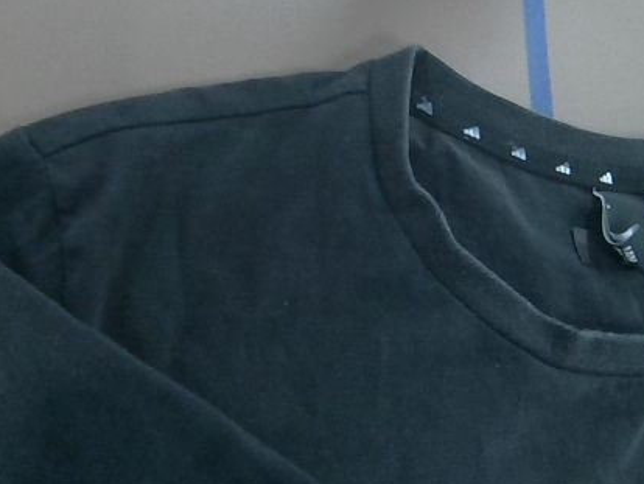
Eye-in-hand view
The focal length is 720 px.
The spot at pixel 445,16 — depth? A rough figure will do. Answer: ~29 cm
Now find how far the spot at pixel 316,270 is from the spot at pixel 39,145. A rough figure will do. Answer: ~10 cm
Distance from the spot at pixel 461,19 to the spot at pixel 487,298? A rough figure will do. Answer: ~11 cm
Which is closer to where the photo was taken from, the spot at pixel 316,270 or the spot at pixel 75,371? Answer: The spot at pixel 75,371
Checking: how far is the spot at pixel 487,298 from my camera right now? A rough figure will do. Answer: ~26 cm
Camera-to-spot at pixel 39,145 range? A rough figure will do. Answer: ~23 cm
How much is the distance from the spot at pixel 445,16 to the spot at pixel 343,81? A rough figure will do. Answer: ~6 cm
